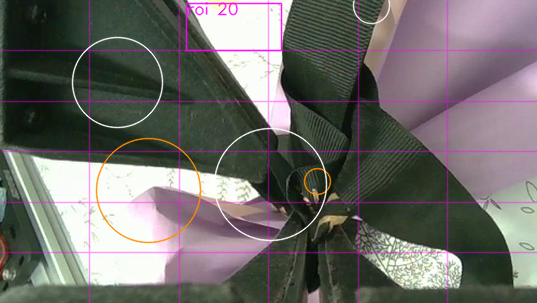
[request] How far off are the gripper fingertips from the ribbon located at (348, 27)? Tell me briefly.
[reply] Distance from the claw tips to the ribbon located at (348, 27) is estimated at 2.7 inches.
